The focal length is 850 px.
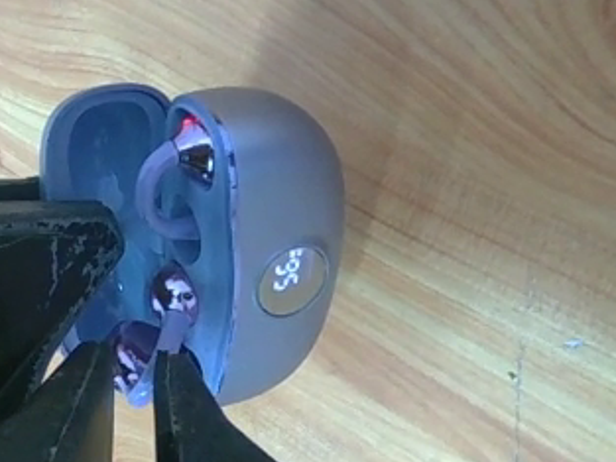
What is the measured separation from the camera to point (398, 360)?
0.186 m

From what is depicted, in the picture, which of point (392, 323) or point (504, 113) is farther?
point (392, 323)

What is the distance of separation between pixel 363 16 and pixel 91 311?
7.7 cm

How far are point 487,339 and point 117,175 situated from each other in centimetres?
7.8

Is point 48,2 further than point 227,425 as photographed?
Yes

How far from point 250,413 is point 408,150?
0.088 metres

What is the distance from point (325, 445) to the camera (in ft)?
0.679

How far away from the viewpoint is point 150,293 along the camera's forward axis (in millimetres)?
157

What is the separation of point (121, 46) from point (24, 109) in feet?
0.172

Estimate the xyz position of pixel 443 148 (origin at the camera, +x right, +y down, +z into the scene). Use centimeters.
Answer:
(2.4, -1.5, 16.6)

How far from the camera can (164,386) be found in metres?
0.119

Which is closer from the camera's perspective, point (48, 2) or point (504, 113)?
point (504, 113)

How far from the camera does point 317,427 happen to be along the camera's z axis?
207 mm

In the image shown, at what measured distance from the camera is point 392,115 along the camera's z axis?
0.170 meters

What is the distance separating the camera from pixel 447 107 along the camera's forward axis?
6.41 inches

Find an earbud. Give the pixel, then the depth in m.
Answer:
(136, 352), 0.157 m

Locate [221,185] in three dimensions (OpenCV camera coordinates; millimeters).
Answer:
(-15, -7, 142)

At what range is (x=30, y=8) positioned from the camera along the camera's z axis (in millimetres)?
232
